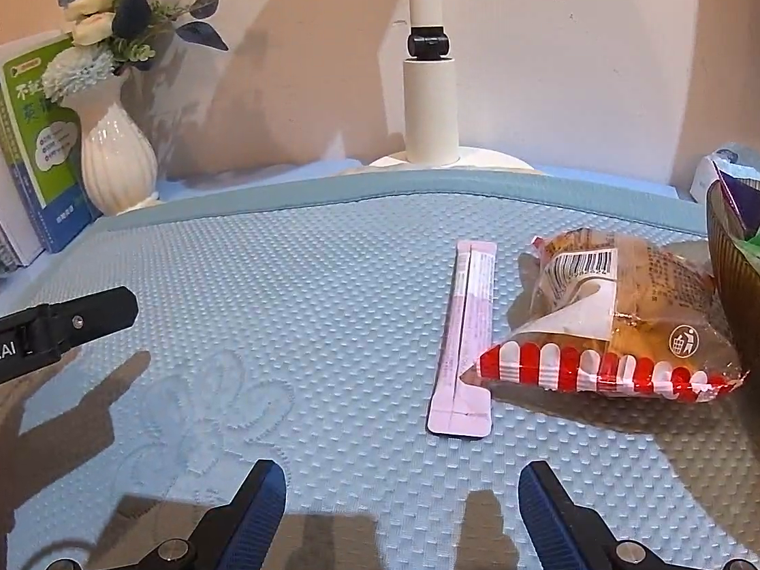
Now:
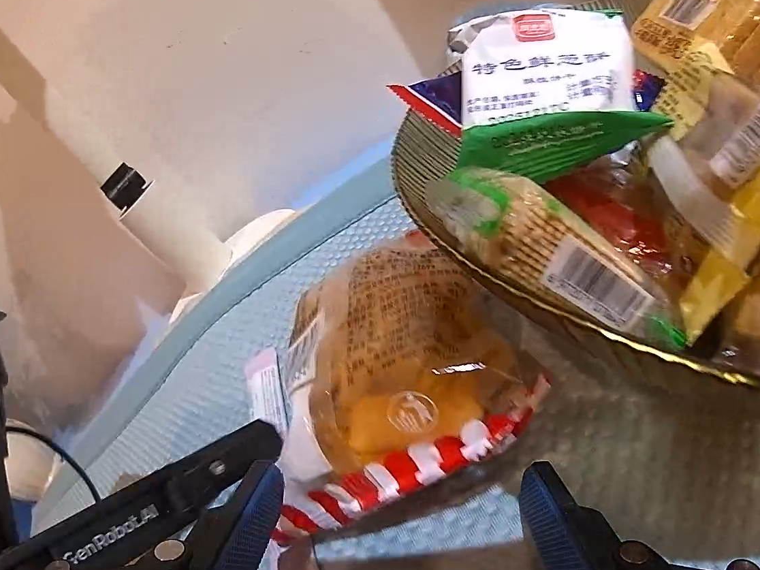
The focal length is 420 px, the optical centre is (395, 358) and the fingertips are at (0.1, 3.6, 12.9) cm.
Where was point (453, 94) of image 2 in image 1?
[748, 199]
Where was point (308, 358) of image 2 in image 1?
[604, 267]
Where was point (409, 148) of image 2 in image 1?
[716, 205]
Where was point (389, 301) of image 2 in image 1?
[681, 276]
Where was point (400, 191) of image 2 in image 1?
[707, 223]
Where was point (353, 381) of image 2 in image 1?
[656, 300]
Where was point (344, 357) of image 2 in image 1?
[649, 283]
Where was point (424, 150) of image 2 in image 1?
[725, 214]
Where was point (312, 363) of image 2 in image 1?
[612, 271]
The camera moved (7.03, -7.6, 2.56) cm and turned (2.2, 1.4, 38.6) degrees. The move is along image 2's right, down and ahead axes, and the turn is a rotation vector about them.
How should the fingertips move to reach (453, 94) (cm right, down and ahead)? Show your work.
Match in image 1: (748, 199)
Lens distortion: too large to triangulate
Depth ≈ 13.4 cm
Right of the camera ≈ 2.2 cm
Down from the camera ≈ -9.9 cm
Offset = (right, down, depth) - fingertips = (2.2, -9.9, 13.4) - (0.1, 3.6, 12.9) = (2.1, -13.5, 0.5) cm
Would the fingertips close on that exact spot? no
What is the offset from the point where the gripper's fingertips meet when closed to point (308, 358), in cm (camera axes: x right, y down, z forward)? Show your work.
Match in image 1: (604, 267)
Lens distortion: too large to triangulate
Depth ≈ 13.1 cm
Right of the camera = (x - centre x) · depth / focal length = (308 - 395) · 13.1 / 420 = -2.7 cm
Down from the camera = (y - centre y) · depth / focal length = (358 - 358) · 13.1 / 420 = 0.0 cm
Offset = (right, down, depth) - fingertips = (-2.7, 0.0, 13.1) - (0.1, 3.6, 12.9) = (-2.8, -3.6, 0.2) cm
Would the fingertips close on that exact spot? no
